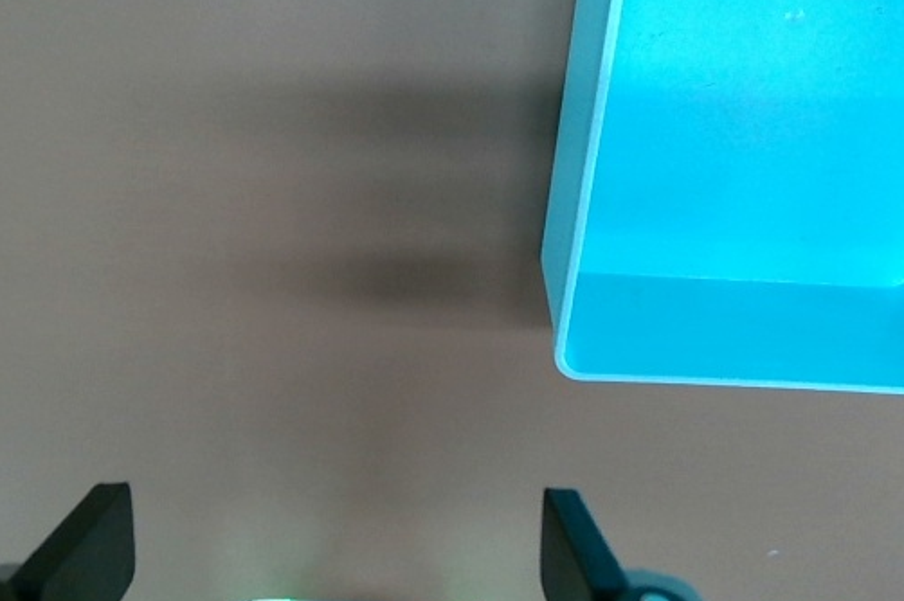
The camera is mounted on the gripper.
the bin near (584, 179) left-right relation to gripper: Right
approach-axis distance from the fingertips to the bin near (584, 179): 13.8 cm
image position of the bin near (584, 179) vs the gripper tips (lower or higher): Higher
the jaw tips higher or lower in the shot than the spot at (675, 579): Higher
